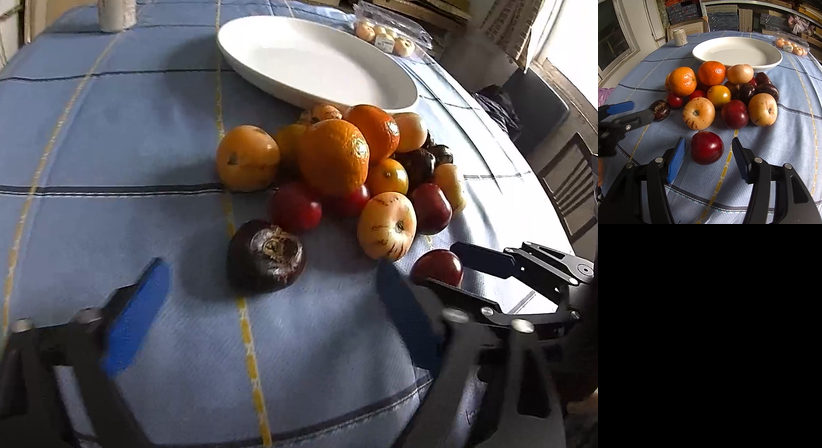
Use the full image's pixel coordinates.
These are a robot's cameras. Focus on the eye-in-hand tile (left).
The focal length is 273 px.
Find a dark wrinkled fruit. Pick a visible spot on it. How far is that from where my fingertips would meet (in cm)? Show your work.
Where the fingertips would meet: at (273, 255), depth ≈ 13.1 cm
Dark wrinkled fruit: at (265, 257), depth ≈ 14.1 cm
Ahead = object depth − fingertip depth = 14.1 − 13.1 = 1.0 cm
Right of the fingertips ≈ -0.4 cm
Down from the fingertips ≈ 0.4 cm
Straight-line distance = √(ahead² + right² + down²) = √(1.0² + (-0.4)² + 0.4²) = 1.1 cm
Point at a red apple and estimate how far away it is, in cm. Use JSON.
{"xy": [437, 267], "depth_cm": 14.4}
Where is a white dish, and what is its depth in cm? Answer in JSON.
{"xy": [316, 60], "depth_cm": 34.7}
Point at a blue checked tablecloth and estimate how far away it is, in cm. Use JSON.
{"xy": [103, 131], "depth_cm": 19.9}
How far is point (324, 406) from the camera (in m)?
0.109
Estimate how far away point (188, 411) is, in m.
0.097
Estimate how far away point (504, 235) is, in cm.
22.0
